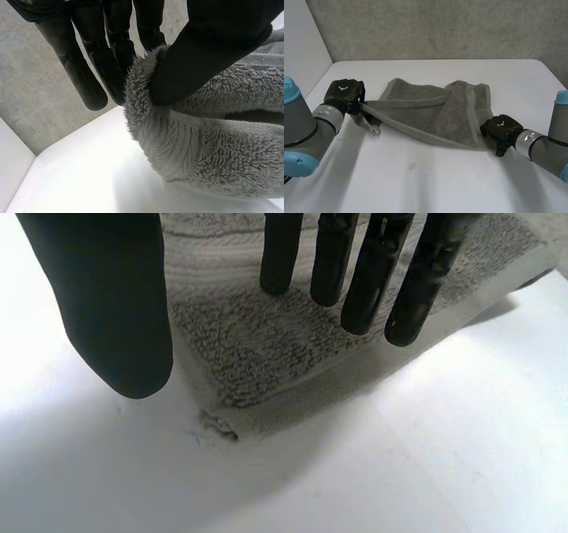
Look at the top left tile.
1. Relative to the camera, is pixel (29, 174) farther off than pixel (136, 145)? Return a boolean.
true
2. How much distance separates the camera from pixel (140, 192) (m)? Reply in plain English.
From the look of it, pixel (140, 192) is 0.243 metres from the camera.
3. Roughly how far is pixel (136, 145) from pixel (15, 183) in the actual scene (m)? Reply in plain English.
Pixel (15, 183) lies at a distance from pixel (136, 145) of about 0.360 metres.
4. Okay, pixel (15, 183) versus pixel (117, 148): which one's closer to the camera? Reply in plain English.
Between pixel (15, 183) and pixel (117, 148), the one more in the foreground is pixel (117, 148).
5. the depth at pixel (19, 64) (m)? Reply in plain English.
The estimated depth of pixel (19, 64) from the camera is 0.552 metres.
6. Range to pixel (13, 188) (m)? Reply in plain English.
From the lens, pixel (13, 188) is about 0.443 metres away.
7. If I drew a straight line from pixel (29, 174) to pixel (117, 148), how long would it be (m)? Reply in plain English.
The distance from pixel (29, 174) to pixel (117, 148) is 0.311 metres.
